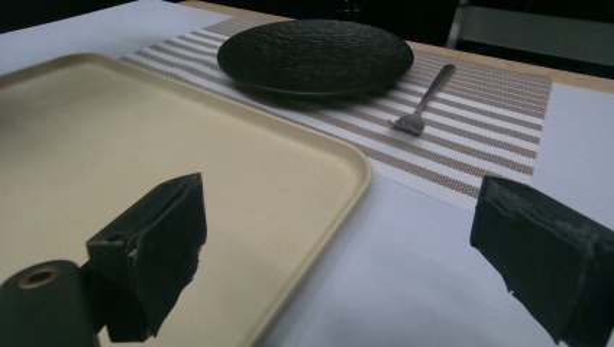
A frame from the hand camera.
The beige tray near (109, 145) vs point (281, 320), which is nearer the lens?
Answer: point (281, 320)
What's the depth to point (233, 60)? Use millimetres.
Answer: 335 millimetres
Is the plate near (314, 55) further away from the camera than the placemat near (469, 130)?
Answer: yep
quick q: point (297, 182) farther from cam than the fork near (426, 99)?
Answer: nope
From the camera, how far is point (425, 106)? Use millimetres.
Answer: 296 millimetres
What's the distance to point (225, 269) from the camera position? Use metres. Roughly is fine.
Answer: 0.17 metres
